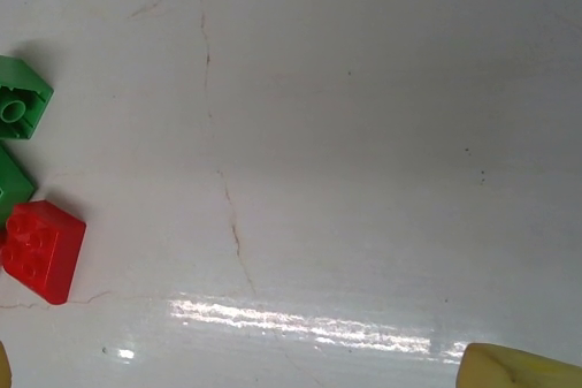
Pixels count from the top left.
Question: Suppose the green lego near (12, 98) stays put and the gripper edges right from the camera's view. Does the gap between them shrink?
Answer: No.

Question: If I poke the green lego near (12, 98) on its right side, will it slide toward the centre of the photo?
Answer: No.

